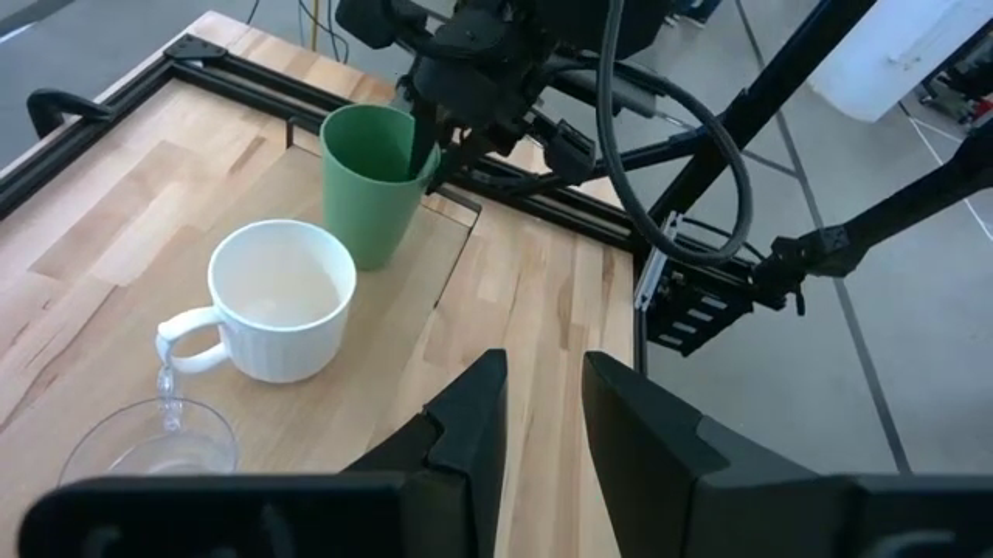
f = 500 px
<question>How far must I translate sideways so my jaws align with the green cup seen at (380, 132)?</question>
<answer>12.9cm left</answer>
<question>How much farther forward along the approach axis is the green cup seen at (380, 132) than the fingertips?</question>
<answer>41.4cm</answer>
